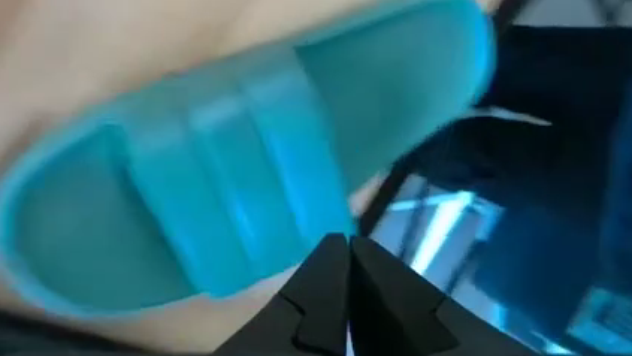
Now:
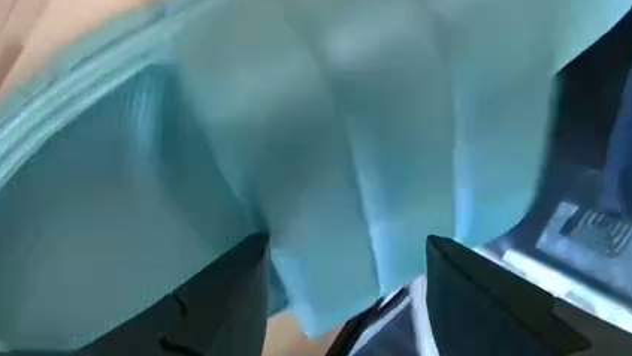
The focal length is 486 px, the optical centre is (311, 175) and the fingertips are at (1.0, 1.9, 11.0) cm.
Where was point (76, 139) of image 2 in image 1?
[66, 163]
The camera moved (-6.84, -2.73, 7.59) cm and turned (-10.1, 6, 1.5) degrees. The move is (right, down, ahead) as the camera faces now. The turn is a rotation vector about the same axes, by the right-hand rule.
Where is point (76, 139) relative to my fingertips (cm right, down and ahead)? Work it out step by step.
Match in image 1: (66, 163)
Lens distortion: small
Without the rotation = (66, 163) rotated by (10.1, -6, -1.5) degrees = (-9, 80)
Shift in x = -9 − 76 = -85 px
Pixels from centre = -9 − 311 = -320 px
Depth = (focal length × move right − pixels from centre × move ahead) ÷ shift = (486 × (-6.84) − (-320) × 7.59) ÷ (-85) = (-3324.24 − (-2428.8)) ÷ (-85) = -895.44 ÷ (-85) = 10.5 cm
Right of the camera = (x − centre x) × depth ÷ focal length = (76 − 311) × 10.5 ÷ 486 = -5.1 cm
Down from the camera = (y − centre y) × depth ÷ focal length = (139 − 175) × 10.5 ÷ 486 = -0.8 cm
Offset = (right, down, depth) − fingertips = (-5.1, -0.8, 10.5) − (1.0, 1.9, 11.0) = (-6.1, -2.7, -0.5) cm
Would closing now pinch that exact spot? no
